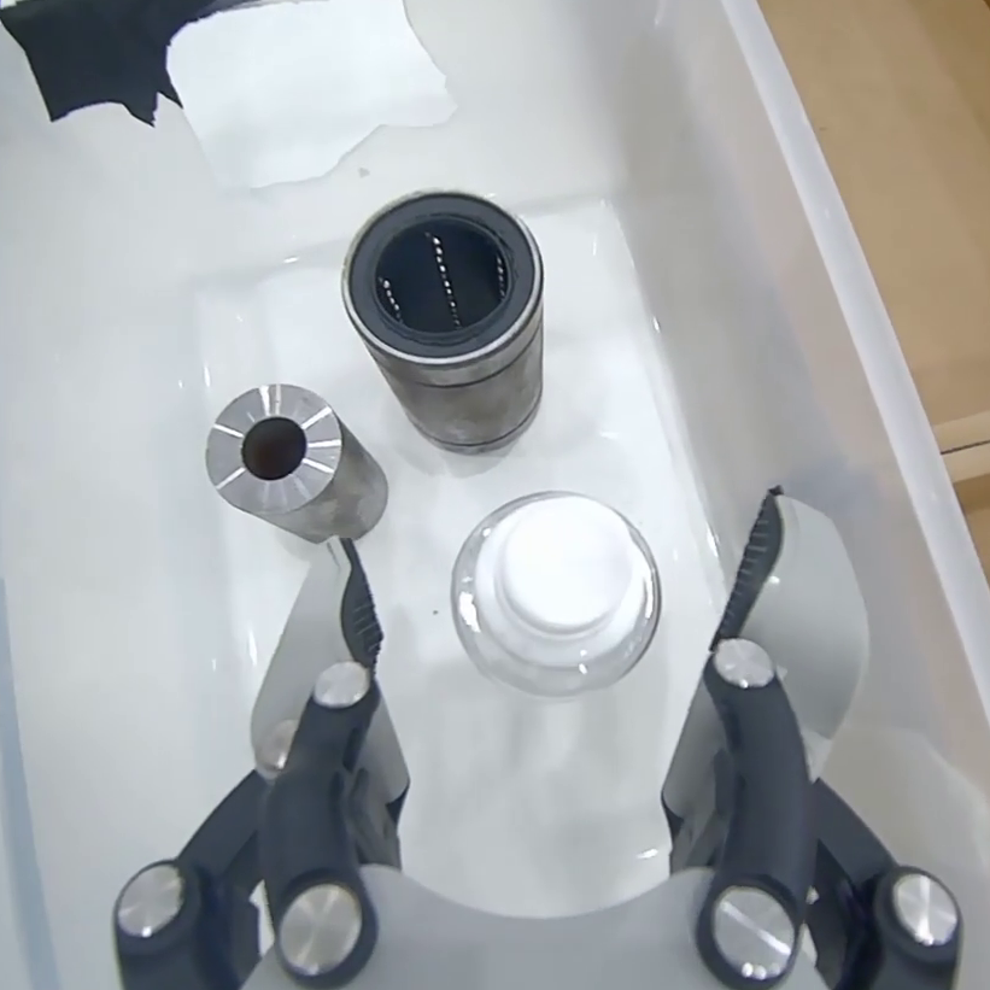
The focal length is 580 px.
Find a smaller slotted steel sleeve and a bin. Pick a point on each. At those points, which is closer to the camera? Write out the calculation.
Smaller slotted steel sleeve: at (293, 464), depth ≈ 16.4 cm
Bin: at (872, 318), depth ≈ 11.8 cm
Comparison: 11.8 < 16.4
Closer to the camera: bin
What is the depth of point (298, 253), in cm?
21.8
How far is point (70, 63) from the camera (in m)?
0.14
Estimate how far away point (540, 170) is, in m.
0.20
